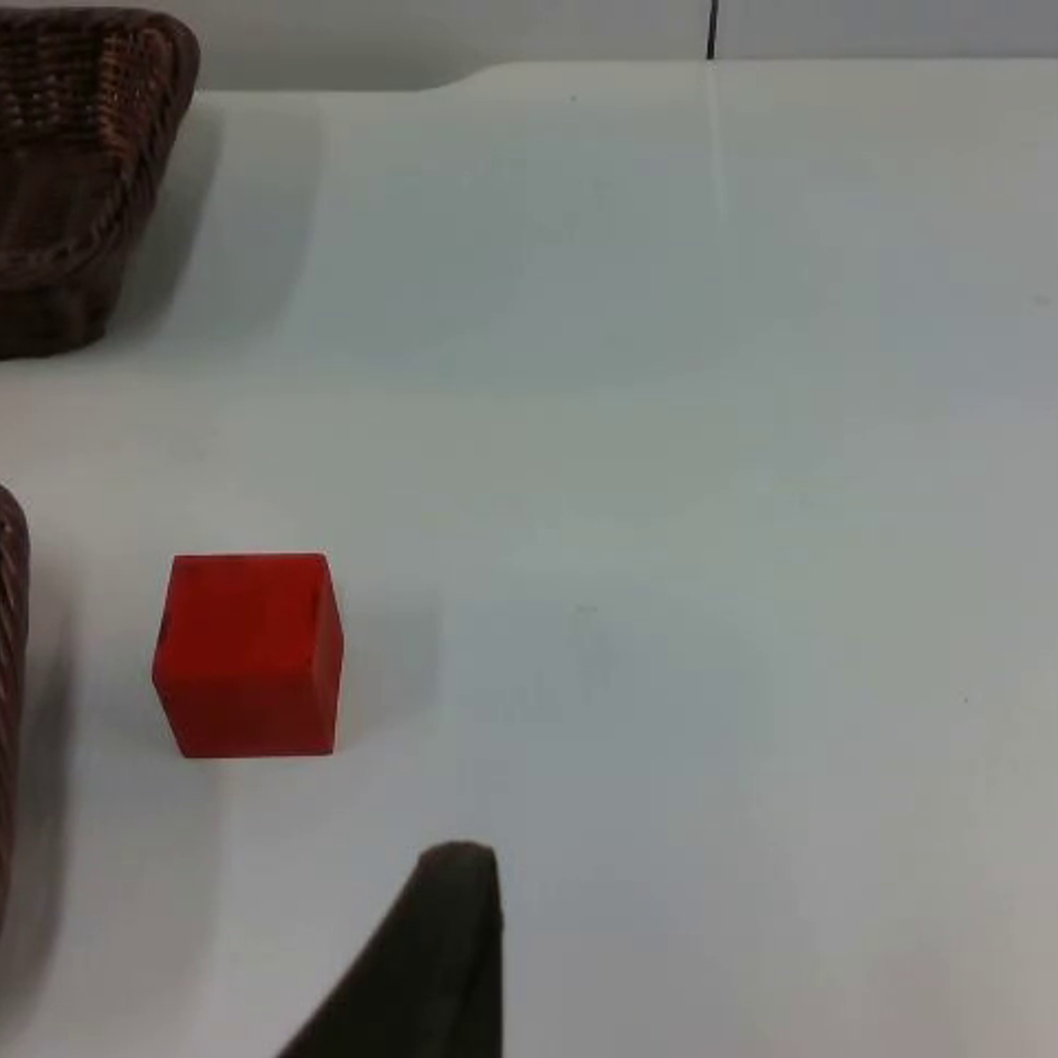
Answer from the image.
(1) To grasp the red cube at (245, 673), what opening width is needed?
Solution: ~6.0 cm
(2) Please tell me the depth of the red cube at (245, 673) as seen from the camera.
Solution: ~40.2 cm
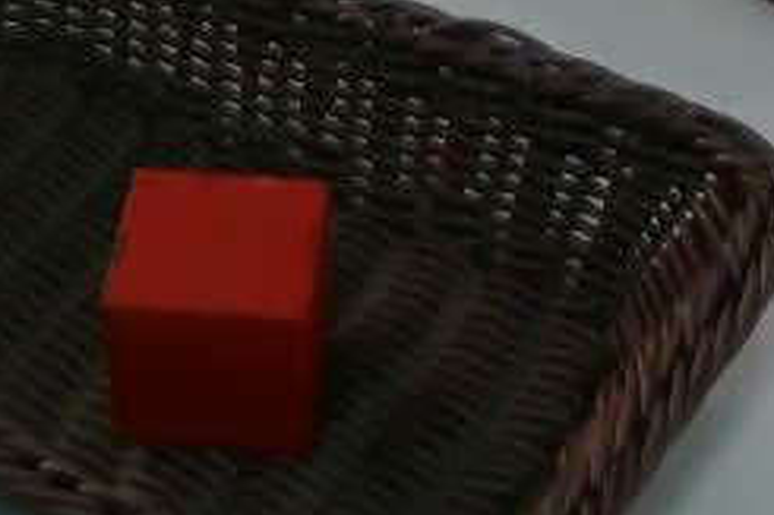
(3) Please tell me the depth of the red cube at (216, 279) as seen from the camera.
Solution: ~45.7 cm
